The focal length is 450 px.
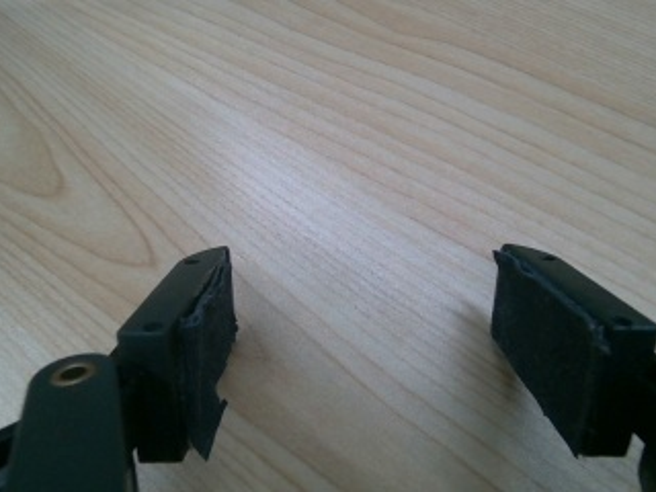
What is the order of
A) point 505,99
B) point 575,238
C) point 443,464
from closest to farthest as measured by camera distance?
point 443,464, point 575,238, point 505,99

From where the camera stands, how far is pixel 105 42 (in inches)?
6.44

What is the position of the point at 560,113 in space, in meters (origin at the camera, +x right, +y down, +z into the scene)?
(0.076, -0.043, 0.146)

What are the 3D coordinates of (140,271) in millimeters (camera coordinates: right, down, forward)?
(-49, 7, 115)

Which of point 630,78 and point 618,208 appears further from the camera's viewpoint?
point 630,78

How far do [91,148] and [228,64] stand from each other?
0.06m

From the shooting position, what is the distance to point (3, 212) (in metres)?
0.12

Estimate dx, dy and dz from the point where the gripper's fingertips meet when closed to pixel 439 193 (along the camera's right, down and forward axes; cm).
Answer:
(2.4, -2.2, 1.6)

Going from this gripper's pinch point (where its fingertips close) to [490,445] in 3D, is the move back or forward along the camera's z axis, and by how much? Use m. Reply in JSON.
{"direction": "back", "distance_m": 0.018}

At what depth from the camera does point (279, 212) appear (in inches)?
4.93

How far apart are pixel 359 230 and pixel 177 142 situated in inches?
2.53

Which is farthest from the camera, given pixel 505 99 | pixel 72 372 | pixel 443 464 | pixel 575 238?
pixel 505 99

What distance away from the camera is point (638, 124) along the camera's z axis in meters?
0.14

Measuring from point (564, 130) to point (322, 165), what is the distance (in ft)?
0.26

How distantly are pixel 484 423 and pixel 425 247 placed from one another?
45 mm

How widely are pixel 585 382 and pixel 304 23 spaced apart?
0.510 ft

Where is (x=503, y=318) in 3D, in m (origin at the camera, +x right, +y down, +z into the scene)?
(0.036, 0.015, 0.091)

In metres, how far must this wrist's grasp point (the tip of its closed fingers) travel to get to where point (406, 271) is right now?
0.01

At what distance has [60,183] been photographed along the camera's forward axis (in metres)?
0.13

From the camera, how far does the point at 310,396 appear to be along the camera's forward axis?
100 millimetres

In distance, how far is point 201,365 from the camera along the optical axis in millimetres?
69

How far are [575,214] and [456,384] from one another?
2.45 inches

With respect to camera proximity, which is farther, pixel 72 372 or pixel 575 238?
pixel 575 238

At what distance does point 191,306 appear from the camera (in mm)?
70

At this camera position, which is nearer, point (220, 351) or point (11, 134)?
point (220, 351)

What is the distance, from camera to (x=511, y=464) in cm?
9.3

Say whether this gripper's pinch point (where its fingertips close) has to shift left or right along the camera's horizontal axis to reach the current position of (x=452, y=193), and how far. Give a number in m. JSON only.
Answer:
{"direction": "right", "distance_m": 0.027}
